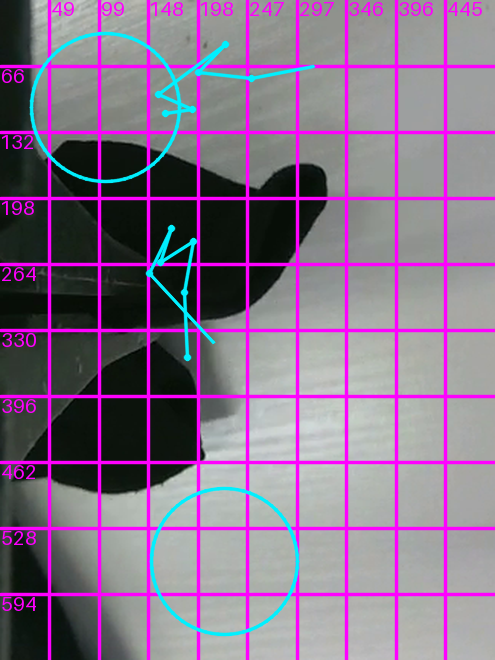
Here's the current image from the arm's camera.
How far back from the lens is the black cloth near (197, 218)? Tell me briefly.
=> Estimated at 0.166 metres.
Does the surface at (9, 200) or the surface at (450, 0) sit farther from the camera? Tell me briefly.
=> The surface at (450, 0), by depth.
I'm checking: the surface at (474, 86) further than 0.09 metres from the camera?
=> Yes
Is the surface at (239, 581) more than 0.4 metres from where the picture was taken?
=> No
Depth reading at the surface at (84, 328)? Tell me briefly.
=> 0.097 metres from the camera.
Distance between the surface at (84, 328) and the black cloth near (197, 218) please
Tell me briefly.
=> Around 0.076 metres, point to point.
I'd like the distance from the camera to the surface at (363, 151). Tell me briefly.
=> About 0.157 metres.
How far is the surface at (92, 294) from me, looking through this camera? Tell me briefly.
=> The depth is 0.100 metres.
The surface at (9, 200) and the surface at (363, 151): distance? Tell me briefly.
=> It's about 0.135 metres.
